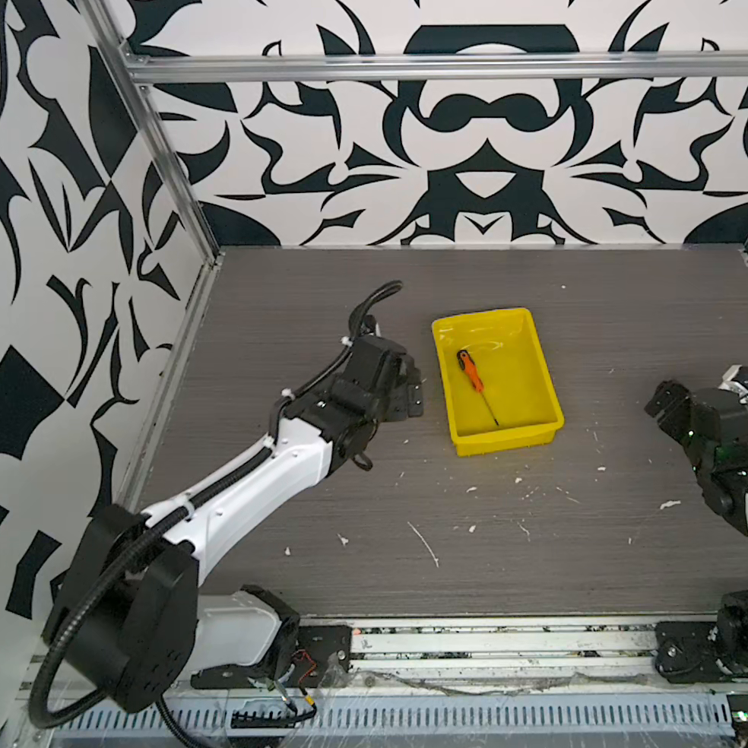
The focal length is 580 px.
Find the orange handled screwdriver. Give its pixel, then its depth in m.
(463, 359), 1.030 m
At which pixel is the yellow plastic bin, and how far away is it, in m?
(499, 392), 1.019 m
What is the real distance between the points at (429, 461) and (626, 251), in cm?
63.2
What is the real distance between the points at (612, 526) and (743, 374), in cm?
29.6
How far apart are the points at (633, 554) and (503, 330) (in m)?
0.434
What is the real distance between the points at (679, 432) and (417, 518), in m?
0.407
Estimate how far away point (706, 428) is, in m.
0.704
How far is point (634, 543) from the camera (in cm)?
84.9
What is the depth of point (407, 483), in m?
0.910
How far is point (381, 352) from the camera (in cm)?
65.6
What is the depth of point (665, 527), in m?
0.869
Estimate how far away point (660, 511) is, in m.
0.881
